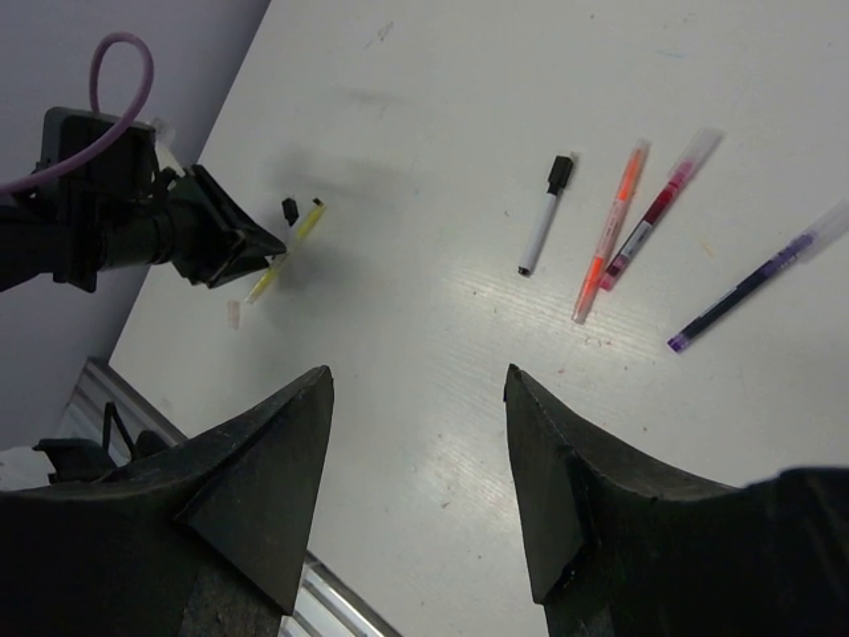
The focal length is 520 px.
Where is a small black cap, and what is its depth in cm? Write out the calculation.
Pixel: (561, 169)
Edges: (553, 192), (566, 156)
Span in the image = √((566 − 553)² + (192 − 156)²) = 38 px
Physical span ≈ 3.2 cm
Distance from the camera = focal length × physical span ÷ span in the image = 520 × 3.2 ÷ 38 = 43.8 cm
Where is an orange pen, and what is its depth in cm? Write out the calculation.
Pixel: (626, 191)
Edges: (577, 321), (644, 141)
Span in the image = √((644 − 577)² + (321 − 141)²) = 192 px
Physical span ≈ 15.4 cm
Distance from the camera = focal length × physical span ÷ span in the image = 520 × 15.4 ÷ 192 = 41.7 cm
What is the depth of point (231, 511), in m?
0.077
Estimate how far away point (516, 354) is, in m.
0.427
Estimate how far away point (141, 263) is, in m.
0.439
